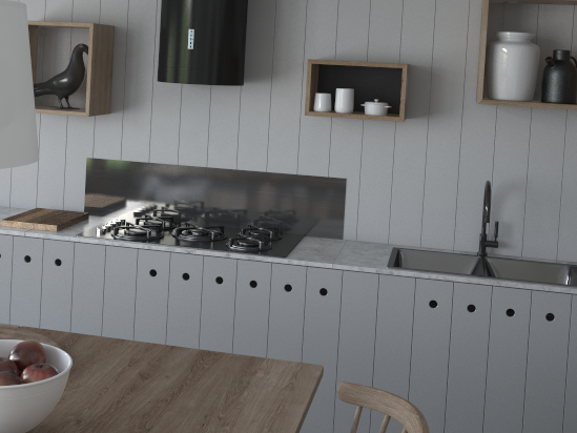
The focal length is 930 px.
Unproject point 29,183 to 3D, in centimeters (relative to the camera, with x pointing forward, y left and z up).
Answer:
(484, 136, 17)

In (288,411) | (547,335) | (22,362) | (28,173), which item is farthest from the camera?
(28,173)

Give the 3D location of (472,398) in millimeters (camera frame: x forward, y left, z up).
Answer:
(4029, -752, -738)

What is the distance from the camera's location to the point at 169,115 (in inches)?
183

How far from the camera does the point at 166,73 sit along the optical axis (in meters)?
4.23

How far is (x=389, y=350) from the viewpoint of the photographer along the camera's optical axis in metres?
4.05

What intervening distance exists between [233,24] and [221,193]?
90cm

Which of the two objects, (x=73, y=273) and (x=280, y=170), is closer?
(x=73, y=273)

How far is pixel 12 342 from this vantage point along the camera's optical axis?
7.23 feet

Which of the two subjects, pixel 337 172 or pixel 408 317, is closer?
pixel 408 317

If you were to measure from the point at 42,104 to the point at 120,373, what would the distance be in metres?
2.58

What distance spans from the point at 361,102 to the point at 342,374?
127 centimetres

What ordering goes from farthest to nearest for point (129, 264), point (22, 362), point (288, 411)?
point (129, 264) → point (288, 411) → point (22, 362)

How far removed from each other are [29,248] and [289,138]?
1.34 metres

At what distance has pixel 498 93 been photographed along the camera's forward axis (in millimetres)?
4137

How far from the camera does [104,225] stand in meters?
4.44

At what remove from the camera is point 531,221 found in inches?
174

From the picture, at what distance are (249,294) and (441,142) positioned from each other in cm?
117

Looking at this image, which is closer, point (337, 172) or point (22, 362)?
point (22, 362)

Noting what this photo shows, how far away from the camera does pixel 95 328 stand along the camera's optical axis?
4.27m

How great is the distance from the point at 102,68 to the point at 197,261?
1.13m

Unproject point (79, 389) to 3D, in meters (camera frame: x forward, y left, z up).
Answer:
(2.39, 0.53, -0.43)

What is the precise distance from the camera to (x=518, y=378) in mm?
3983
